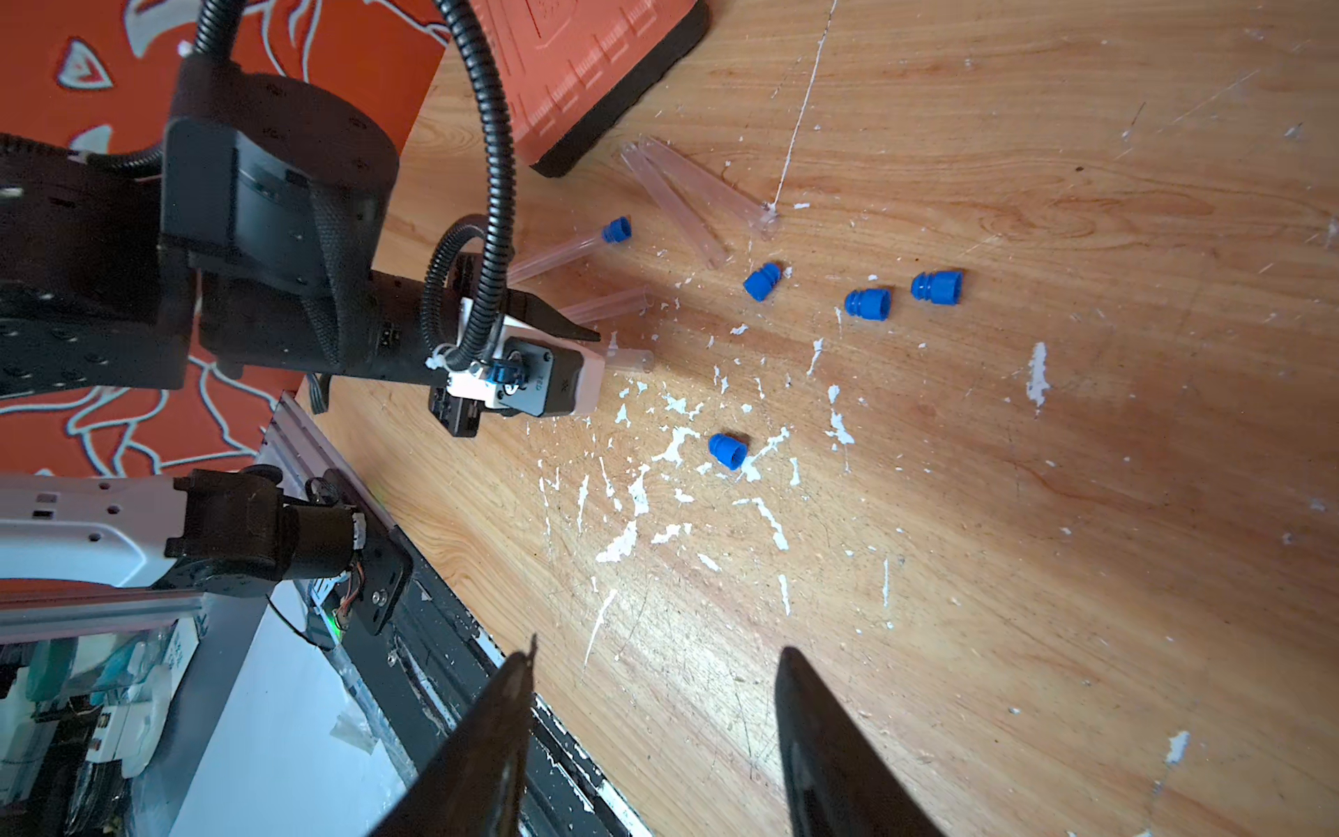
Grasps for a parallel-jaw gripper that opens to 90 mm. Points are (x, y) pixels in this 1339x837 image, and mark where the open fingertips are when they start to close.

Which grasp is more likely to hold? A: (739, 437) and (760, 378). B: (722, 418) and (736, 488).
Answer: B

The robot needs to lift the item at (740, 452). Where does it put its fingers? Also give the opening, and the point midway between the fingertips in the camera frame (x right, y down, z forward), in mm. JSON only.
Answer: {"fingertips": [[716, 481], [740, 423]], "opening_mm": 36, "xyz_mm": [45, 25, 288]}

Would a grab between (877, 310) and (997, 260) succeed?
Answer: No

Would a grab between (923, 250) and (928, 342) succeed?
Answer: Yes

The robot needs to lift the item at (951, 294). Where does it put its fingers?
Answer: [[927, 328], [944, 259]]

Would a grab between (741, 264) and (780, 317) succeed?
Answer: Yes

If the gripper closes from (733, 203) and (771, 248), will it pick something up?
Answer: No

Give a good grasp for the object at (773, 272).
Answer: [[749, 269], [784, 301]]

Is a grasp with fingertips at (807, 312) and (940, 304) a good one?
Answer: No

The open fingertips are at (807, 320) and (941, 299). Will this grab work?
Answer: No

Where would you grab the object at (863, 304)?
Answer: [[864, 342], [872, 278]]

